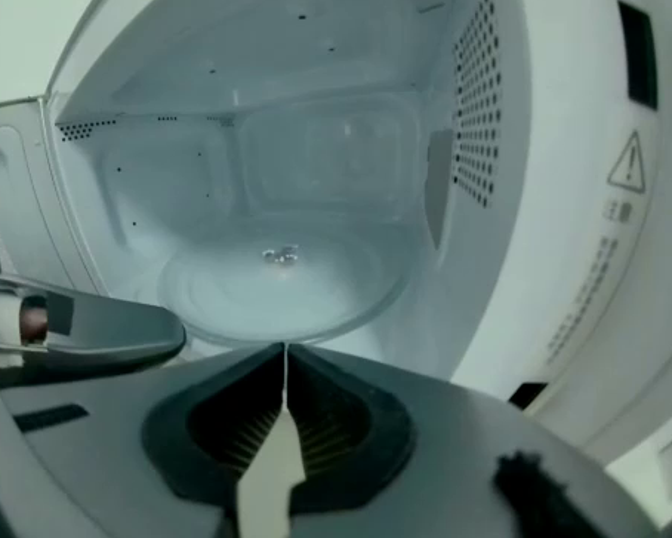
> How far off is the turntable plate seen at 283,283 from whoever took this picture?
20.9 centimeters
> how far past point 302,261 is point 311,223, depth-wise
8.3 centimeters
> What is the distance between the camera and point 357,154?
28.1 centimeters
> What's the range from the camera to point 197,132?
23.0 centimeters
